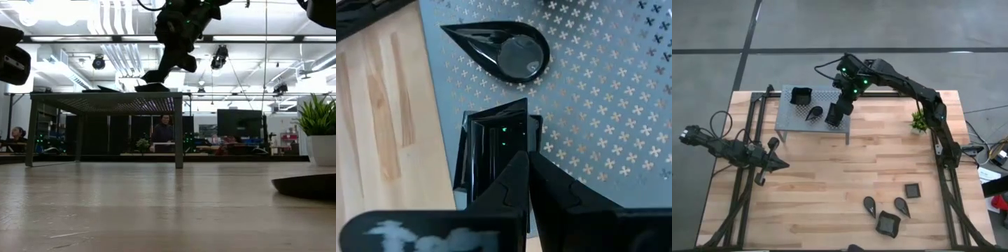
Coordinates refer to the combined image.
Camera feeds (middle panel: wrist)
What's the z-distance of the teardrop plate at column 505, row 52 from the camera? Answer: 190 mm.
What's the z-distance of the small square black plate at column 495, row 143 from the camera? Answer: 143 mm.
What's the z-distance of pixel column 461, row 70 from the camera? Answer: 219 mm.
What's the z-distance of pixel column 354, row 66 from the camera? Answer: 484 mm.
What's the z-distance of pixel column 402, row 75 from the camera? Answer: 442 mm.
